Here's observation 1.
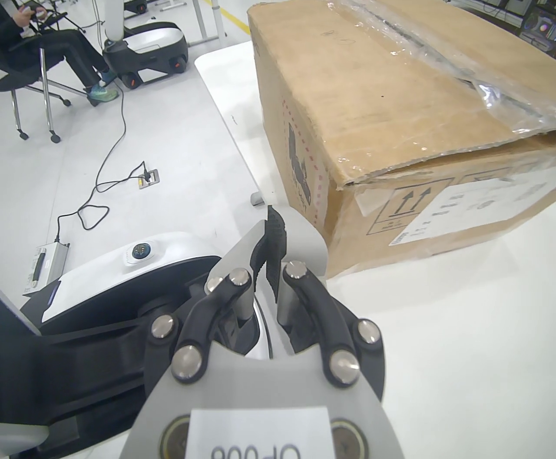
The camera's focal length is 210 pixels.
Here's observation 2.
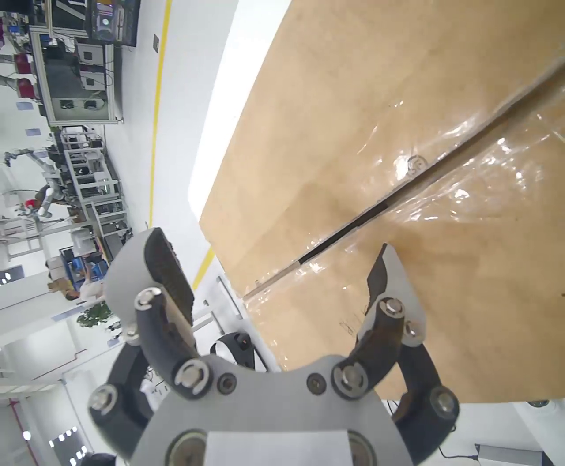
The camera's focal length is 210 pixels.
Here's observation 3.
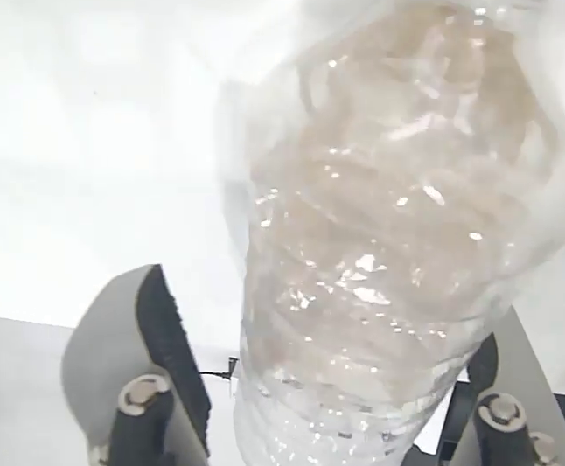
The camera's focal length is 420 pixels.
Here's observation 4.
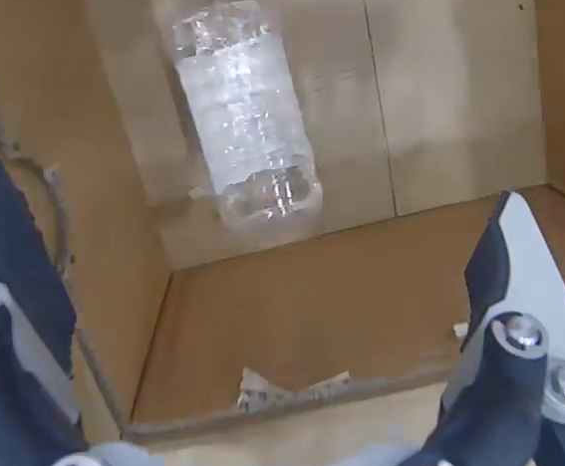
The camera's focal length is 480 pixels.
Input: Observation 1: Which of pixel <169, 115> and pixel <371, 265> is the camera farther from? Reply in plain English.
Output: Pixel <169, 115>.
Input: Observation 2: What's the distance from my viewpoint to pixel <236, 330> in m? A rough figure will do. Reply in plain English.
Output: Close to 2.2 m.
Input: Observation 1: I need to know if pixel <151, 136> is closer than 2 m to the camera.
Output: yes
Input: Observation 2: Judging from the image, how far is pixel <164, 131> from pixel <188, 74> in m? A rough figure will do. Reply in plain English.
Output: approx 0.7 m
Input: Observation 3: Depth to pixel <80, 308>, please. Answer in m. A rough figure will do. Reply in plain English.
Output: 0.2 m or so.
